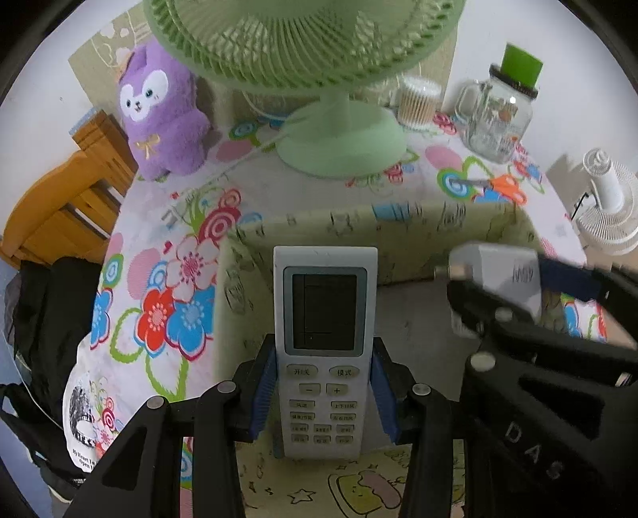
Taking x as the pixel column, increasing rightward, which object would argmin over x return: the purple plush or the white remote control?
the purple plush
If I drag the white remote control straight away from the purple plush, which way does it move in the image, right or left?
right
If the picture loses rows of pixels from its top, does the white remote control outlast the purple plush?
yes
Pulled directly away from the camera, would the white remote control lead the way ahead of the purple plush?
no
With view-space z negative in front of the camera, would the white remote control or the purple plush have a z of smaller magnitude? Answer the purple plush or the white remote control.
the white remote control
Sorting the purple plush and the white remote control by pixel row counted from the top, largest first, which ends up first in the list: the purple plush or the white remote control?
the white remote control
